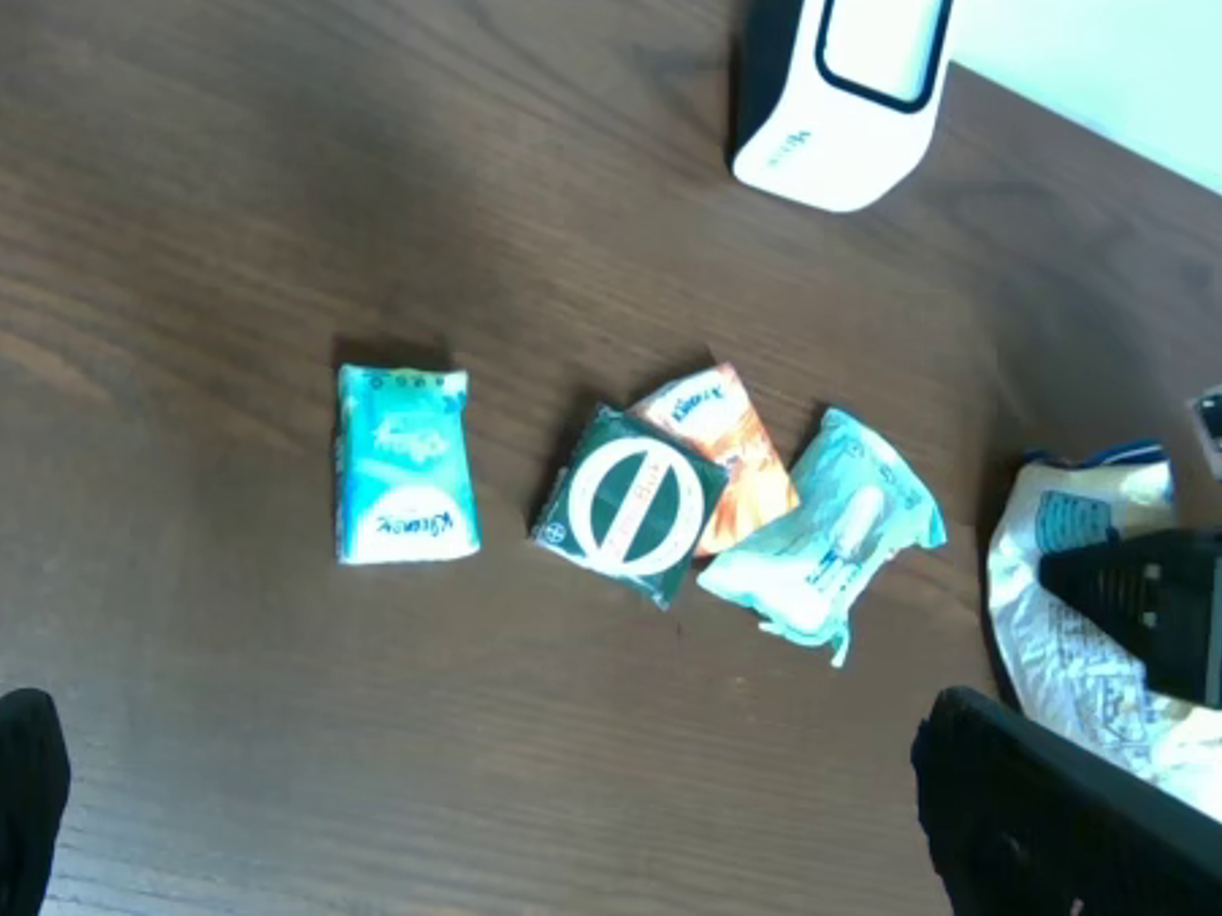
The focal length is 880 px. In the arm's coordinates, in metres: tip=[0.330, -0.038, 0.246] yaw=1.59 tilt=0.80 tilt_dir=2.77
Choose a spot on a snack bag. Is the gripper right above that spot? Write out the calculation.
Snack bag: at (407, 505)
Going straight down, the gripper lands at: (226, 690)
Offset right in the image ≈ 0.056 m
Offset up in the image ≈ 0.068 m
Image right, in the arm's axes = (cos(yaw), sin(yaw)) = (cos(1.59), sin(1.59)) = (-0.019, 1.000)
Image up, in the arm's axes = (-sin(yaw), cos(yaw)) = (-1.000, -0.019)
Move = offset right × image right + offset up × image up = 0.056 × (-0.019, 1.000) + 0.068 × (-1.000, -0.019) = (-0.069, 0.055) m
Target = tip + move = (0.330, -0.038) + (-0.069, 0.055) = (0.261, 0.017) m
Length of the move = √((-0.069)² + 0.055²) = 0.088 m
Lined up (within 0.02 m)? 0.088 ≥ 0.02, so no
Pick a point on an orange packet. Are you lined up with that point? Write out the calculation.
Orange packet: at (703, 410)
Going straight down, the gripper lands at: (226, 690)
Offset right in the image ≈ 0.190 m
Offset up in the image ≈ 0.119 m
Image right, in the arm's axes = (cos(yaw), sin(yaw)) = (cos(1.59), sin(1.59)) = (-0.019, 1.000)
Image up, in the arm's axes = (-sin(yaw), cos(yaw)) = (-1.000, -0.019)
Move = offset right × image right + offset up × image up = 0.190 × (-0.019, 1.000) + 0.119 × (-1.000, -0.019) = (-0.123, 0.188) m
Target = tip + move = (0.330, -0.038) + (-0.123, 0.188) = (0.207, 0.150) m
Length of the move = √((-0.123)² + 0.188²) = 0.225 m
Lined up (within 0.02 m)? 0.225 ≥ 0.02, so no
